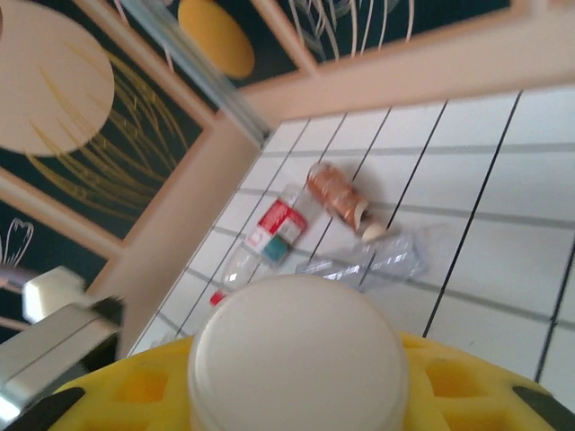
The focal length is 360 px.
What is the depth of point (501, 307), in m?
0.338
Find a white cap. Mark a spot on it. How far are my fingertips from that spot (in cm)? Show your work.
Where the fingertips would meet: at (295, 350), depth ≈ 9.3 cm
White cap: at (296, 352), depth ≈ 6.3 cm
Ahead = object depth - fingertip depth = 6.3 - 9.3 = -3.0 cm
Right of the fingertips ≈ 0.0 cm
Down from the fingertips ≈ -1.1 cm
Distance = √(ahead² + right² + down²) = √((-3.0)² + 0.0² + (-1.1)²) = 3.2 cm
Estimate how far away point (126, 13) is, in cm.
68.0
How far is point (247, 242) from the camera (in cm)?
53.9
